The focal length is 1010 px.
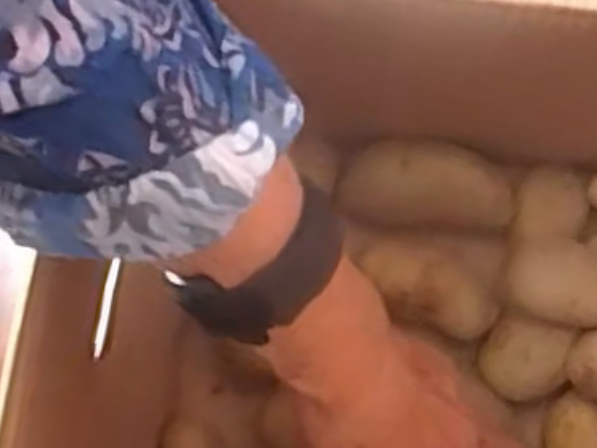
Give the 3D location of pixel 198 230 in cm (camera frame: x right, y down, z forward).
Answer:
(-2.9, 0.2, 31.0)

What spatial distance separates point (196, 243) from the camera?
314mm

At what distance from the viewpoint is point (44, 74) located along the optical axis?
0.259m

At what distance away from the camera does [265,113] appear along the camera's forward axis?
0.307 metres

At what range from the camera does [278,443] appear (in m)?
0.583

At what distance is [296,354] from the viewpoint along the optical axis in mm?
353

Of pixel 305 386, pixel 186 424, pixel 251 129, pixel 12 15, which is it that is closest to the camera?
pixel 12 15

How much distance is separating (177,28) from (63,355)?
0.184 m

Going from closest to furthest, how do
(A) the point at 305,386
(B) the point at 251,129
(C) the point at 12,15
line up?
(C) the point at 12,15
(B) the point at 251,129
(A) the point at 305,386

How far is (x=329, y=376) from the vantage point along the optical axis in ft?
1.184

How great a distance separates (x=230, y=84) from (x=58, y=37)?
63 millimetres

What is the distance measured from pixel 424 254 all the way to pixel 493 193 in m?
0.054

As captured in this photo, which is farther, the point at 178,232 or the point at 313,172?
the point at 313,172

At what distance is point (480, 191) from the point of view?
588 millimetres

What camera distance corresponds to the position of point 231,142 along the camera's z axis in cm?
29.8

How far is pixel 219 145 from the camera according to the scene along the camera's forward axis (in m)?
0.298

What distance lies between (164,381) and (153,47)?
36.0 centimetres

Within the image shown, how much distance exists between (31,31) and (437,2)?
209 mm

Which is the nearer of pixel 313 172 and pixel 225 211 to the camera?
pixel 225 211

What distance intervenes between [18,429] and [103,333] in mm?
88

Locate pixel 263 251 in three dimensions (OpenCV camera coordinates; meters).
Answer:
(-0.011, 0.009, 0.336)

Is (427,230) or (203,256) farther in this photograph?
(427,230)

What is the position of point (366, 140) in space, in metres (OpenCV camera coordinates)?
(0.041, -0.050, 0.601)
